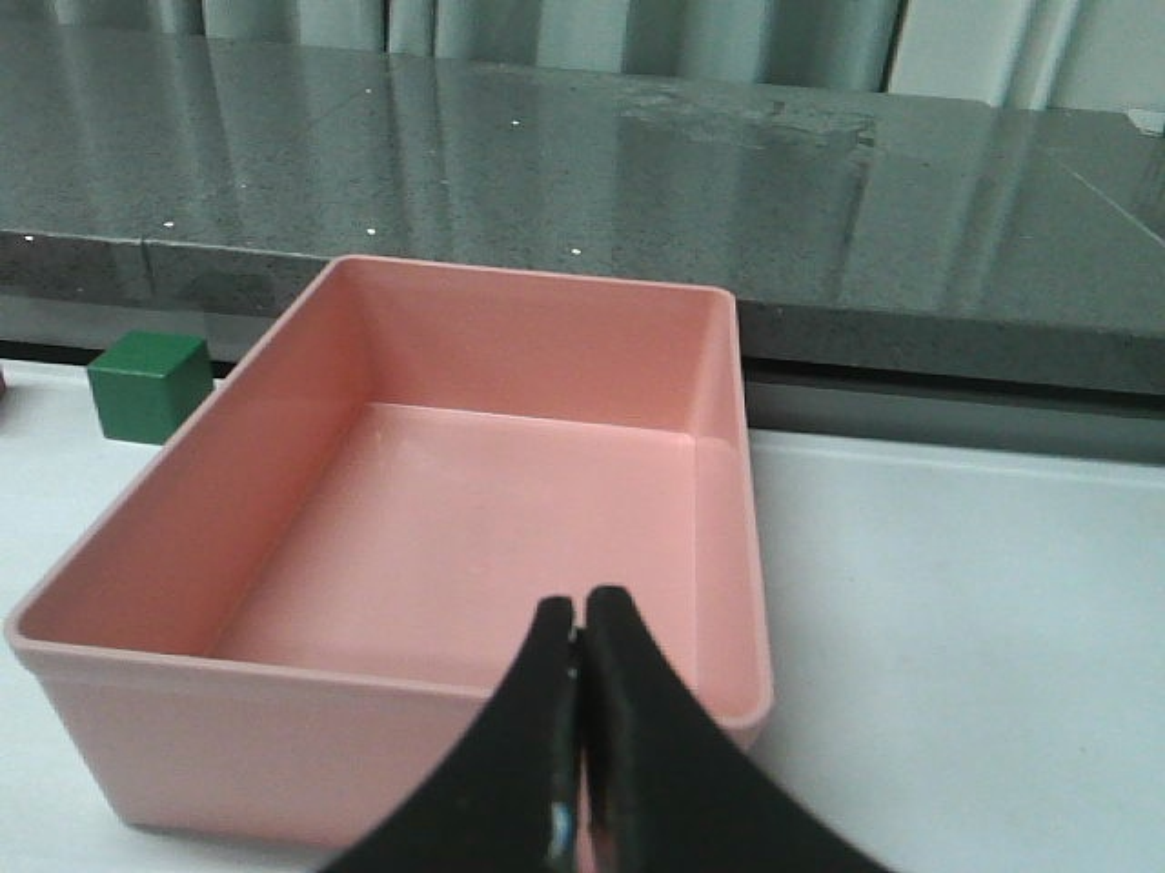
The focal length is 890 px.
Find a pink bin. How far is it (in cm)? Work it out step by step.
Position in the image: (219, 717)
Edges: (41, 582), (754, 511)
Size in pixels = √((754 − 41)² + (582 − 511)²) = 717 px
Real size ≈ 25.0 cm
Depth = focal length × real size ÷ size in pixels = 890 × 25.0 ÷ 717 = 31.0 cm
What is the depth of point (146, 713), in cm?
28.9
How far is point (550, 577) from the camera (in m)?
0.444
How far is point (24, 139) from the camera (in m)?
0.721
